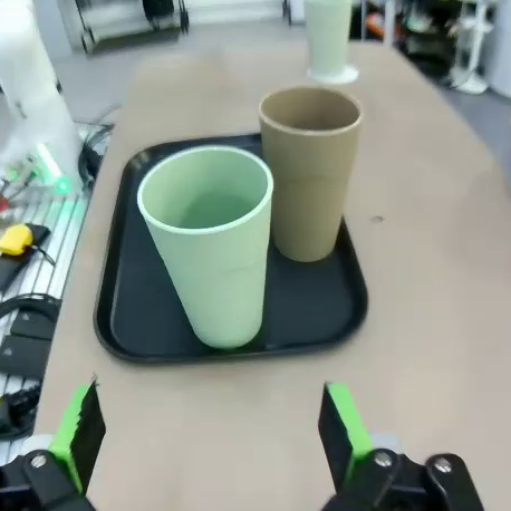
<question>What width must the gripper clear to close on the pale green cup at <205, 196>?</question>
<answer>7.7 centimeters</answer>
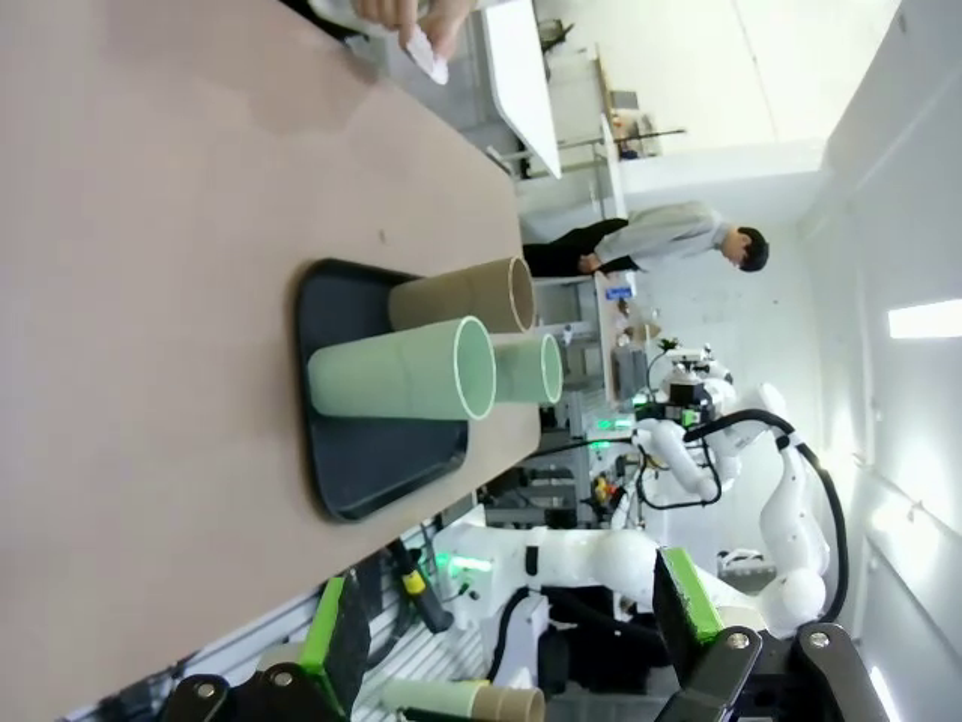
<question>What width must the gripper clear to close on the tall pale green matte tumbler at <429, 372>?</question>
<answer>7.2 centimeters</answer>
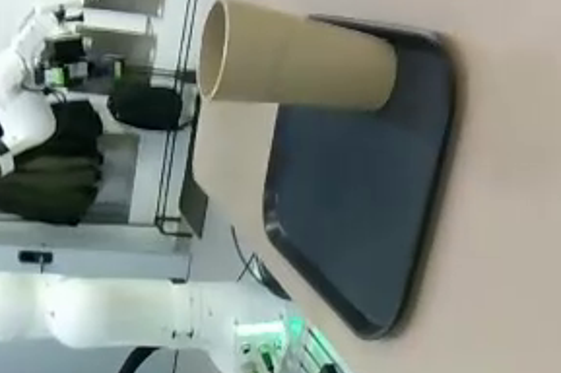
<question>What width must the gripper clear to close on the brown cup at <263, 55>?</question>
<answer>7.3 centimeters</answer>
